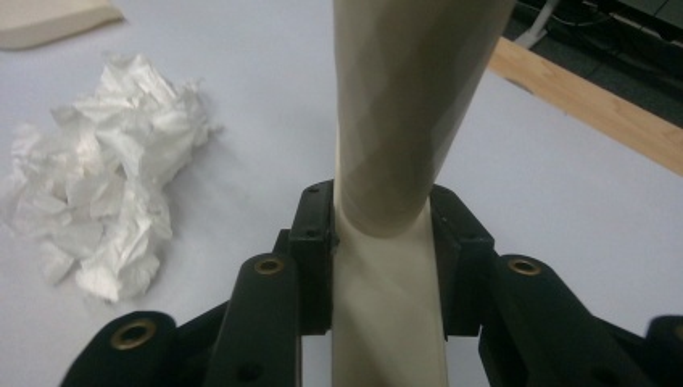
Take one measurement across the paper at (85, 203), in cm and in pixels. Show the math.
Real size ≈ 15.3 cm
Edges: (54, 283), (144, 58)
Apparent size = sqrt((144 - 54)^2 + (283 - 58)^2) = 242 px
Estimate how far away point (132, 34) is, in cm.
30.0
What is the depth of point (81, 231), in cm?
19.2
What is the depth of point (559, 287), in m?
0.06
